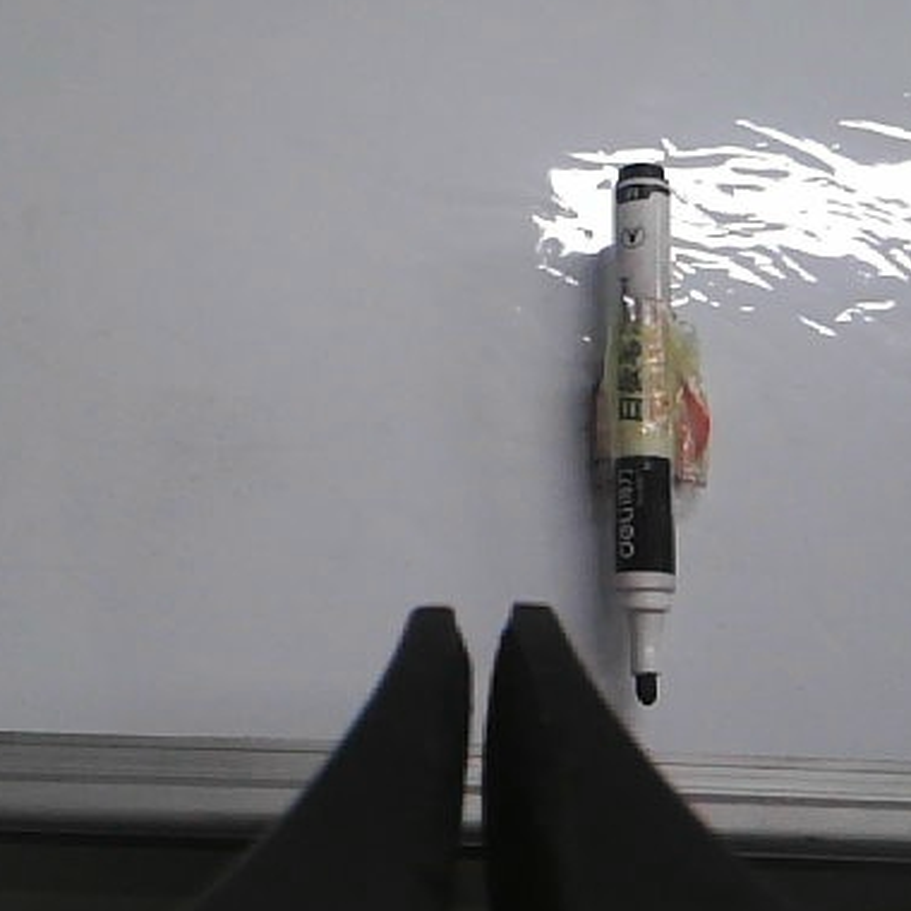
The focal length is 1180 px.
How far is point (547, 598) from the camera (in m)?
0.298
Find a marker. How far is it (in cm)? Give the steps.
Position in the image: (638, 367)
Edge pixels: (641, 164), (641, 701)
Apparent size = 701 - 164 = 537 px
Actual size ≈ 13.6 cm
Distance from the camera = focal length × actual size / apparent size = 1180 × 13.6 / 537 = 29.9 cm
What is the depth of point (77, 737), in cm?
28.2
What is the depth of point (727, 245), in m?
0.337
